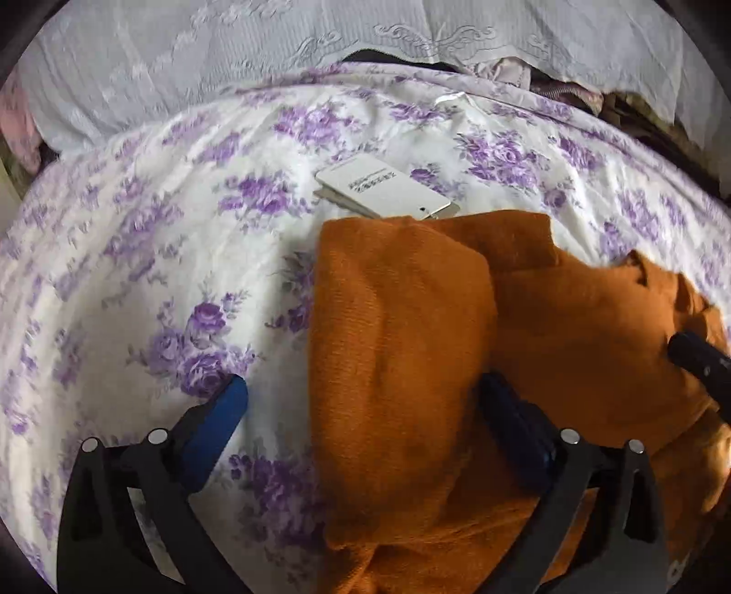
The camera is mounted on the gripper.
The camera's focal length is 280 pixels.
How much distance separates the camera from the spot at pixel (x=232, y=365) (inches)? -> 4.1
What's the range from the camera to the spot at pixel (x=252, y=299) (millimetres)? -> 120
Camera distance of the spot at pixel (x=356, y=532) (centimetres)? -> 6.1
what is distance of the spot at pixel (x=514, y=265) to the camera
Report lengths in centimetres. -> 11.4
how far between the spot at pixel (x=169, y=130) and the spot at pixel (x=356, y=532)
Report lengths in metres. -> 0.383
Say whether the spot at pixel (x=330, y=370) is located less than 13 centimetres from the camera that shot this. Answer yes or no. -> Yes
